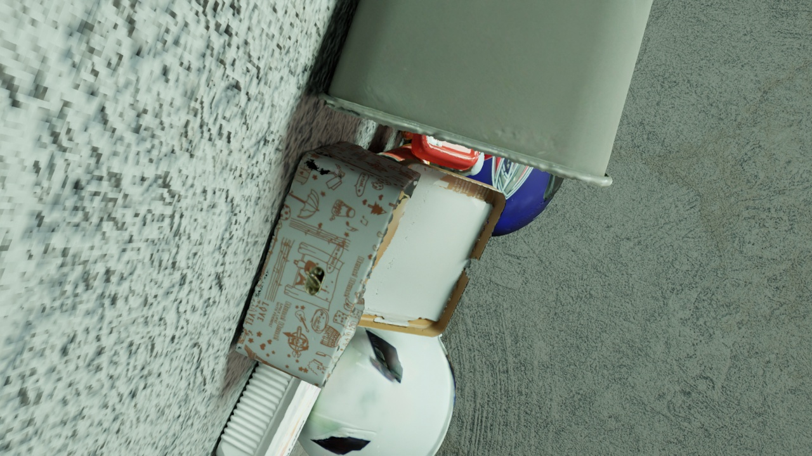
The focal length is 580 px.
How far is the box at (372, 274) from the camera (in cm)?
53.2
